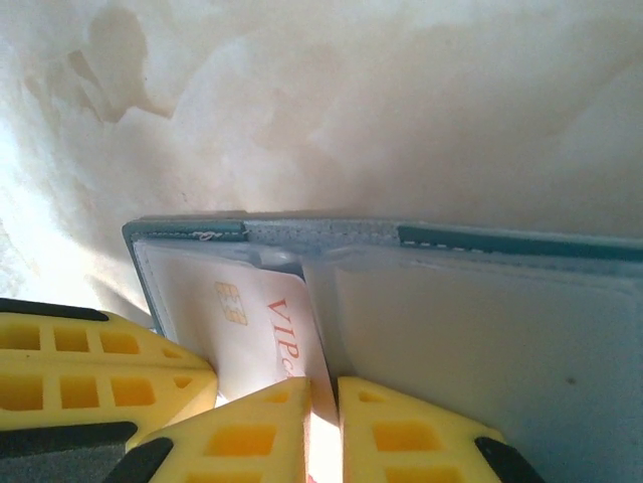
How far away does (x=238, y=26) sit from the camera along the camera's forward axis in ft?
0.250

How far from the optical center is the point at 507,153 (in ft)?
0.189

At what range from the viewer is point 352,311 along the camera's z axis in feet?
0.266

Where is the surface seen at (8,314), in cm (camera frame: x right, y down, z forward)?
(-7.9, 1.7, 9.9)

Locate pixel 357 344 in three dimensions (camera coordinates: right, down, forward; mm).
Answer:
(7, 21, 83)

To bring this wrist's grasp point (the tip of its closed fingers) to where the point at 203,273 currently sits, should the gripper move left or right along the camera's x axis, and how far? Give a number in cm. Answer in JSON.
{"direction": "left", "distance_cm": 3.2}

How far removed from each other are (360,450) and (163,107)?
0.292ft

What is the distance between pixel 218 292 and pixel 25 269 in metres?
0.191

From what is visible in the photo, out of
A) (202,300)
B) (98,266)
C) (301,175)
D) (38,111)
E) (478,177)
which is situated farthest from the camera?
(98,266)

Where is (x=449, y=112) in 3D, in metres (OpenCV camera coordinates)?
(0.020, -0.020, 0.060)

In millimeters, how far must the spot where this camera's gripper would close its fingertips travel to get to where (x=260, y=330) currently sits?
22

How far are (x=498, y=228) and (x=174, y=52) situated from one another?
79 millimetres

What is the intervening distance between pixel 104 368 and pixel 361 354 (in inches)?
2.52

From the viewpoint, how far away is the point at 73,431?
0.078 m

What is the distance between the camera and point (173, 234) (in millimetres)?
112

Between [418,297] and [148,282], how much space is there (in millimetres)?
92

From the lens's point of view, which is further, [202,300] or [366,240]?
[202,300]

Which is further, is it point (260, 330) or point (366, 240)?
point (260, 330)

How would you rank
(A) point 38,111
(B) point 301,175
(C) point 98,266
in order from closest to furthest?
(B) point 301,175, (A) point 38,111, (C) point 98,266

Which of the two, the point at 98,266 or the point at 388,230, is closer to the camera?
the point at 388,230

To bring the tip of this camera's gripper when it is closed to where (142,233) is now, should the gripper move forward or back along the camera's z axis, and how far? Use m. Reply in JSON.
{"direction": "forward", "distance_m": 0.028}

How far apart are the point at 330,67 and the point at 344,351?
5.7 centimetres

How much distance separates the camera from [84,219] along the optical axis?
15.2 cm

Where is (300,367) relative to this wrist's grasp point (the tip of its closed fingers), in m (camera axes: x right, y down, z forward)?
(-0.006, -0.006, 0.000)

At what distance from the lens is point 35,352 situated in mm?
92

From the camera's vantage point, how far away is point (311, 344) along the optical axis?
0.088 meters

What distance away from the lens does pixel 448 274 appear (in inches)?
2.66
